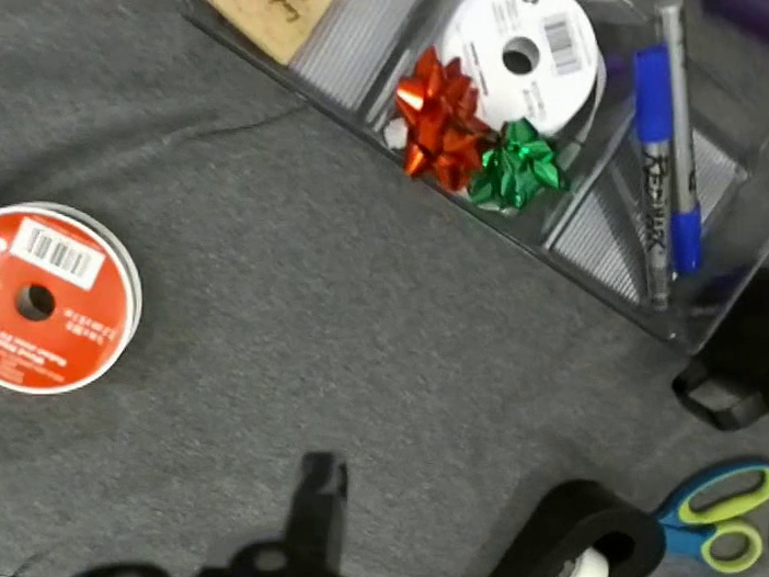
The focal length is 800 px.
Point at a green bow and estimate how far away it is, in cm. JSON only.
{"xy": [521, 171], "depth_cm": 41.8}
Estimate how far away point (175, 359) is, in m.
0.474
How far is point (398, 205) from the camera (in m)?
0.468
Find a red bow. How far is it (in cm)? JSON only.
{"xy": [448, 133], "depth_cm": 40.5}
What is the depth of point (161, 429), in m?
0.485
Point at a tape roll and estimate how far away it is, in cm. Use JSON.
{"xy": [521, 42], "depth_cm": 42.4}
